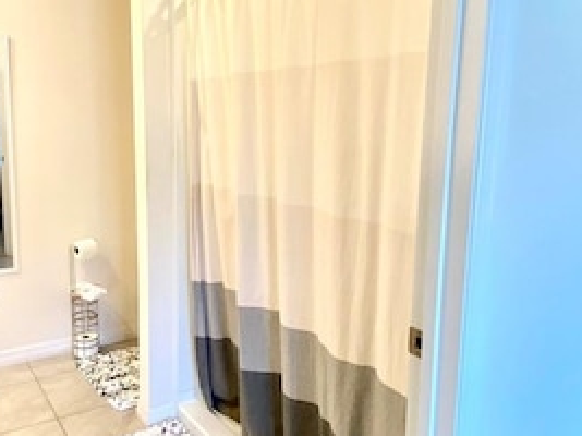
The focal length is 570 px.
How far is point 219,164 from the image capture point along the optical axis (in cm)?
215

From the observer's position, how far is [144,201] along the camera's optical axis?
2.35m

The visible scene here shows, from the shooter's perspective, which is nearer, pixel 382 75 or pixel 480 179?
pixel 480 179

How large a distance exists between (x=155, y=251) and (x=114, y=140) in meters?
0.94

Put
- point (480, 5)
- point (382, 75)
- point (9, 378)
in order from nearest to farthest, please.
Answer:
point (480, 5) < point (382, 75) < point (9, 378)

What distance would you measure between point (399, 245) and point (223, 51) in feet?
3.39

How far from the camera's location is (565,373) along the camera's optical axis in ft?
4.07

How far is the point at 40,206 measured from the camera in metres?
2.87

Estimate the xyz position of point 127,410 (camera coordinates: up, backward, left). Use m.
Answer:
(-0.85, -2.52, 0.74)

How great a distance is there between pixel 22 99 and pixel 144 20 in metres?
0.93

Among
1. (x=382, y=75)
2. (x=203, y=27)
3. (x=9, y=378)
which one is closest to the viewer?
(x=382, y=75)

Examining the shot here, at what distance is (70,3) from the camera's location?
2809 mm

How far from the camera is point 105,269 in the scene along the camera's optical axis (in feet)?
10.2

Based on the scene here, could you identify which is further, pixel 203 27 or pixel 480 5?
pixel 203 27

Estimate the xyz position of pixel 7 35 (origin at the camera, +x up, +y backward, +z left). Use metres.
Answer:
(0.88, -2.66, 1.37)

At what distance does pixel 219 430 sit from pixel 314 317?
2.71 feet

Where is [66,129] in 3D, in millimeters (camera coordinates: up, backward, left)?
(461, -2891, 1172)

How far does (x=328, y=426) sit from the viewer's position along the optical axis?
1764 mm

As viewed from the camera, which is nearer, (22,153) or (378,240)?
(378,240)

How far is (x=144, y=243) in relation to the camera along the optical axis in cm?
239

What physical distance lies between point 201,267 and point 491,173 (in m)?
1.55

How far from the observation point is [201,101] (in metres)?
2.20

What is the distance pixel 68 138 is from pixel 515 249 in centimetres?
247
